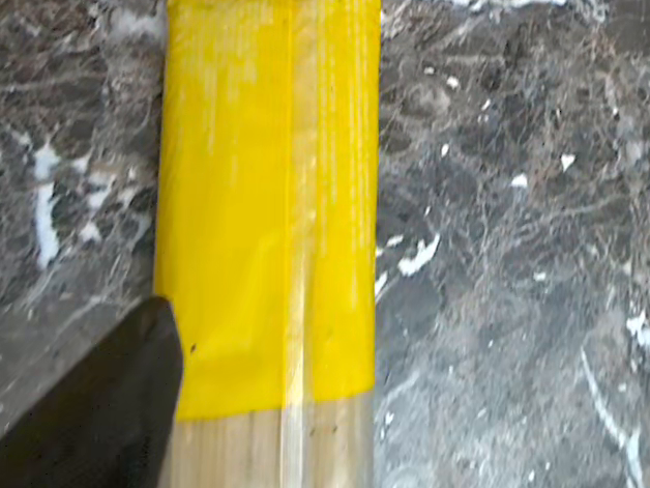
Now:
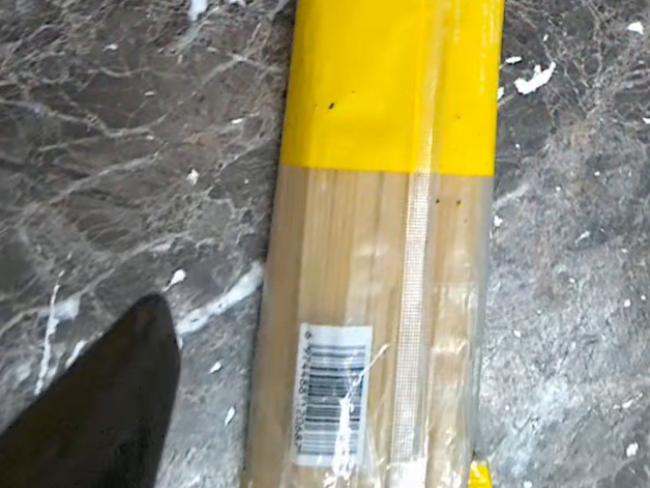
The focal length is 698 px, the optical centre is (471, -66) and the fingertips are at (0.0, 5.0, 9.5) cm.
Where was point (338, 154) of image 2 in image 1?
[203, 401]
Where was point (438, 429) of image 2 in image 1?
out of view
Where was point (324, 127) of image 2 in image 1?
[186, 373]
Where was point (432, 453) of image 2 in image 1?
out of view
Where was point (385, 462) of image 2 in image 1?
out of view
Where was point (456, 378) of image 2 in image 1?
out of view
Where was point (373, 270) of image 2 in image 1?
out of view
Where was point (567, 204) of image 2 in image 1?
[461, 383]
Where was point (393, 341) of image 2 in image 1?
out of view
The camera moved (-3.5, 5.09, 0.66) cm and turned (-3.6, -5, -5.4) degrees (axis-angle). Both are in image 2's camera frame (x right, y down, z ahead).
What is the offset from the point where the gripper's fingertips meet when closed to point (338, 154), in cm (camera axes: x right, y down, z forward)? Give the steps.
Match in image 1: (203, 401)
Lens distortion: small, but non-square pixels can throw off triangulation
Depth ≈ 24.1 cm
Right of the camera ≈ -4.6 cm
Down from the camera ≈ 7.1 cm
From the fingertips = (right, down, depth) - fingertips = (-4.6, 7.1, 24.1) - (0.0, 5.0, 9.5) = (-4.6, 2.1, 14.6) cm
Between the fingers? no
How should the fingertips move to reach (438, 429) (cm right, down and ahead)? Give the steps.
Match in image 1: out of view, so can't triangulate
Depth ≈ 22.9 cm
Right of the camera ≈ -1.1 cm
Down from the camera ≈ 15.2 cm
From the fingertips = (right, down, depth) - fingertips = (-1.1, 15.2, 22.9) - (0.0, 5.0, 9.5) = (-1.1, 10.2, 13.4) cm
Between the fingers? no
